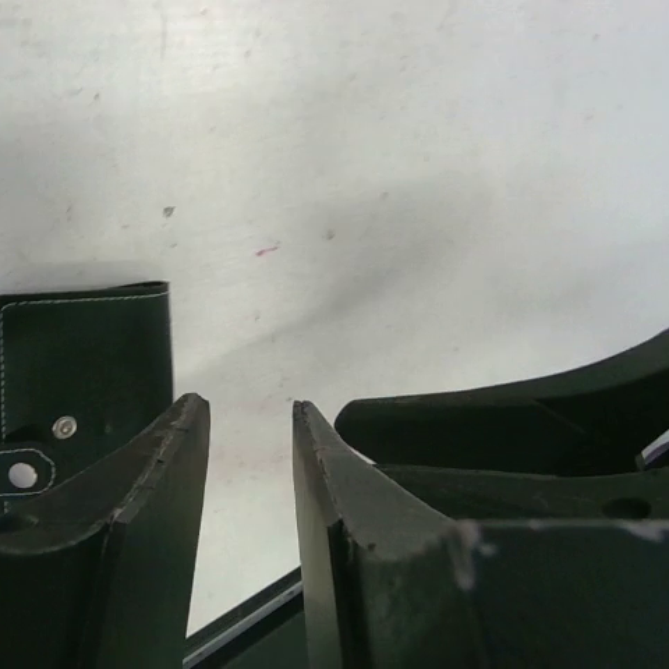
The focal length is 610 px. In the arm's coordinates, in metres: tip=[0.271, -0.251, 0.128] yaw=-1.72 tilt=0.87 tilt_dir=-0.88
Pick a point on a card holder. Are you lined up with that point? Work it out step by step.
Card holder: at (73, 347)
Spot straight below the gripper: (90, 328)
Error right in the picture ≈ -0.008 m
Error up in the picture ≈ -0.006 m
Picture right, in the arm's axes = (cos(yaw), sin(yaw)) = (cos(-1.72), sin(-1.72)) = (-0.149, -0.989)
Picture up, in the arm's axes = (-sin(yaw), cos(yaw)) = (0.989, -0.149)
Move = error right * picture right + error up * picture up = -0.008 * (-0.149, -0.989) + (-0.006) * (0.989, -0.149) = (-0.005, 0.009) m
Goal = tip + move = (0.271, -0.251) + (-0.005, 0.009) = (0.266, -0.242) m
Distance to move = sqrt((-0.005)^2 + 0.009^2) = 0.010 m
Lined up (within 0.02 m)? 0.010 < 0.02, so yes
